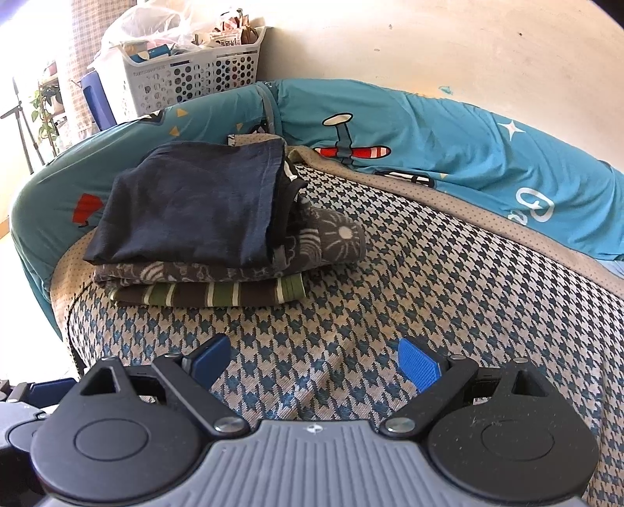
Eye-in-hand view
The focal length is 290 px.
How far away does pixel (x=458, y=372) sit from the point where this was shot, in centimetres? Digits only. 7.8
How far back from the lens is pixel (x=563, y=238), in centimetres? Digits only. 34.6
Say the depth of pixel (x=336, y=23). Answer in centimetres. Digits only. 47.8
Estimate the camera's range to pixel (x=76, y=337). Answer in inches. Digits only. 11.5
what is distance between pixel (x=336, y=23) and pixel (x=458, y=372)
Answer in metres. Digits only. 0.711
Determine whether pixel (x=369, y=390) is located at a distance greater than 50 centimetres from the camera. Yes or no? no
